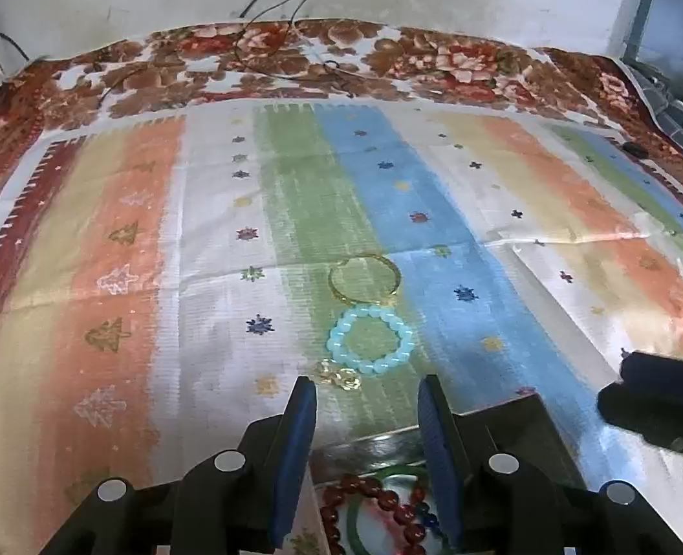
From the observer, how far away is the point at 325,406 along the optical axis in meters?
0.274

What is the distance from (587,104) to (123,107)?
1200 mm

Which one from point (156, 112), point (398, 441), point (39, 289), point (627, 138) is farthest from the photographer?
point (627, 138)

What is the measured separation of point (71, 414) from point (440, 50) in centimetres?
106.1

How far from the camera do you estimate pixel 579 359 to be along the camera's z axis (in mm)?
305

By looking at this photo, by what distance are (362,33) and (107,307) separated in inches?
36.45

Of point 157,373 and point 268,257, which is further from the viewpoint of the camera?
point 268,257

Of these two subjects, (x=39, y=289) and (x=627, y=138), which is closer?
(x=39, y=289)

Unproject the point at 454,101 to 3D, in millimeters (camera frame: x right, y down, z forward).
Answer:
(240, -386, 780)

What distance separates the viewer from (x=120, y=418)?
0.239 meters

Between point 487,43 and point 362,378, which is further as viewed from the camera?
point 487,43

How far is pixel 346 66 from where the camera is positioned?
847mm

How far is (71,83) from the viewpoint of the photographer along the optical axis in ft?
2.268

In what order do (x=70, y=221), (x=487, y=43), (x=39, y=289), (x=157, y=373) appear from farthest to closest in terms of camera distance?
(x=487, y=43)
(x=70, y=221)
(x=39, y=289)
(x=157, y=373)

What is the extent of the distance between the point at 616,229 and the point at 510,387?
37.3 cm

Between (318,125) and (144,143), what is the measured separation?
0.279 m

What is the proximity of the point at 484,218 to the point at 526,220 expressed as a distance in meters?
0.065

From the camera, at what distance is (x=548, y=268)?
40.2 cm

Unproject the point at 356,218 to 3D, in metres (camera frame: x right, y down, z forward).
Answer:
(0.016, -0.064, 0.431)

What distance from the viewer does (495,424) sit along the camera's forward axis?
20.4cm

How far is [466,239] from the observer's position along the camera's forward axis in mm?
422

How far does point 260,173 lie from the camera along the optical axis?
1.596ft

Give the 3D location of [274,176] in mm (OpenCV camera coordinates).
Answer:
(-84, -126, 481)
